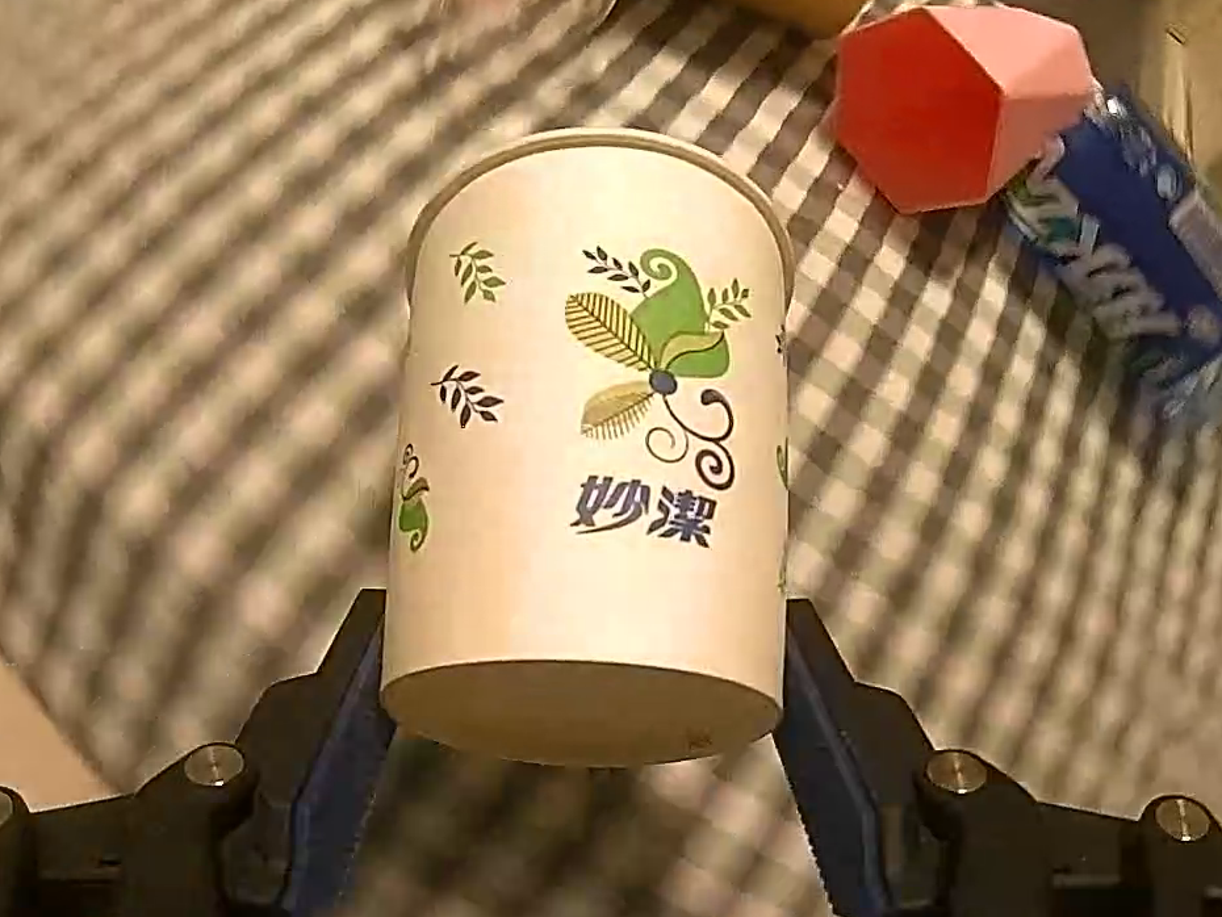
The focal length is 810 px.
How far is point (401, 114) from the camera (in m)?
0.215
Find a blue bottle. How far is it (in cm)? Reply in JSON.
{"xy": [1114, 210], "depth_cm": 20.7}
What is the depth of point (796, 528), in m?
0.192
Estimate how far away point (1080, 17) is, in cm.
137.0
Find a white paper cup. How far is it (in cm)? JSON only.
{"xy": [589, 424], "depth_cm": 9.2}
